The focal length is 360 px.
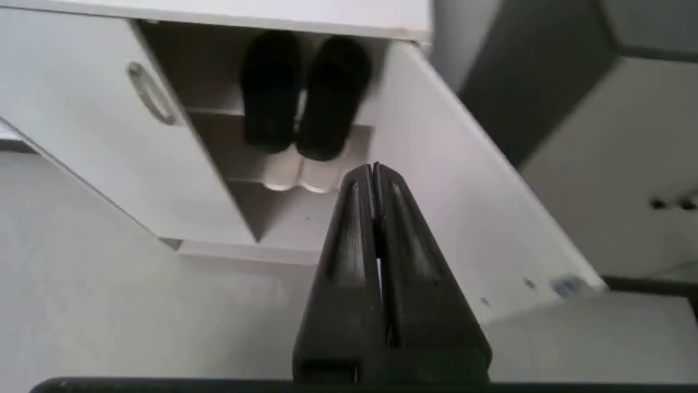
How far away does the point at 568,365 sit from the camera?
87.1 centimetres

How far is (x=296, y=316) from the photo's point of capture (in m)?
0.869

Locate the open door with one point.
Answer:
[479, 228]

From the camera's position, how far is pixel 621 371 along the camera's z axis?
34.42 inches

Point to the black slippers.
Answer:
(329, 100)

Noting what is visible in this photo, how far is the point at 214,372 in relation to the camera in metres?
0.815
